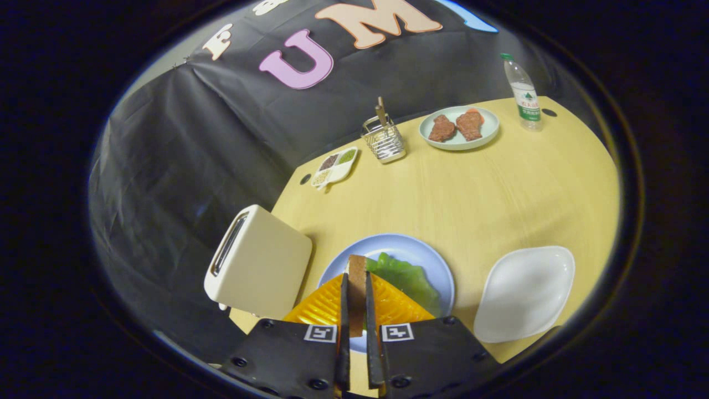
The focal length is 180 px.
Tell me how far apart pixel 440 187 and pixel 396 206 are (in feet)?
0.29

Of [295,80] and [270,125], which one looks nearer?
[295,80]

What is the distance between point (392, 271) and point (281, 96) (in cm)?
87.0

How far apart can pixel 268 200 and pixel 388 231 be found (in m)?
0.79

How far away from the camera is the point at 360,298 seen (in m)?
0.12

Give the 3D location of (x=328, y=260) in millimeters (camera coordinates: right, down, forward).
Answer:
(-58, 118, 328)

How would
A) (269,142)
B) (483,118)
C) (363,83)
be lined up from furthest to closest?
(269,142) → (363,83) → (483,118)

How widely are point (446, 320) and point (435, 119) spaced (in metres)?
0.51

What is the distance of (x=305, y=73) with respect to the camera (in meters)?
0.51

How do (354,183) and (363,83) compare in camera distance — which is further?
(363,83)

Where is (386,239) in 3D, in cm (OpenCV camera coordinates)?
(4.1, 5.7, 26.7)

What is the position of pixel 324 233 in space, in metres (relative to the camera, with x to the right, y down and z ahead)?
(-0.075, 0.068, 0.387)

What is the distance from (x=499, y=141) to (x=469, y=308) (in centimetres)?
36.3

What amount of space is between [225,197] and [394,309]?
3.026 ft

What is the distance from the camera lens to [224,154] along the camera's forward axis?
0.71 meters

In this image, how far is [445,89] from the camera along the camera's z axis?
0.46 m

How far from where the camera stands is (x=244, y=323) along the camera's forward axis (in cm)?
30.8

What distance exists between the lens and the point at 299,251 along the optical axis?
1.096 feet

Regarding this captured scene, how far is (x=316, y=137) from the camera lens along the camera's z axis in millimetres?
798

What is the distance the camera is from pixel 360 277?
0.432 feet

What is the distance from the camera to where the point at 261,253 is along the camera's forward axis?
26.5cm

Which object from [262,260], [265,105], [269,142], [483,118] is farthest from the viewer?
[269,142]

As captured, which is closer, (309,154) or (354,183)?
(354,183)
